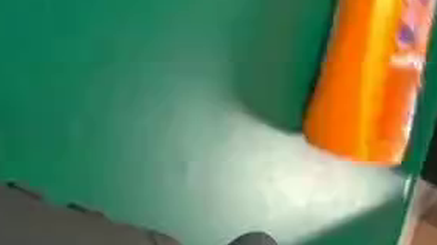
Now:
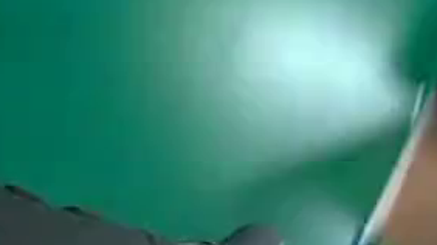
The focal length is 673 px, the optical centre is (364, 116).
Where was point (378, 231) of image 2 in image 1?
out of view
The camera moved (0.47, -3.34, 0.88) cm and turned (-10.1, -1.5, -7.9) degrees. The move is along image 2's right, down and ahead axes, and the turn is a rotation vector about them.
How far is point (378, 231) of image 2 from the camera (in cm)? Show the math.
Match in image 1: out of view, so can't triangulate
Estimated depth ≈ 104.5 cm
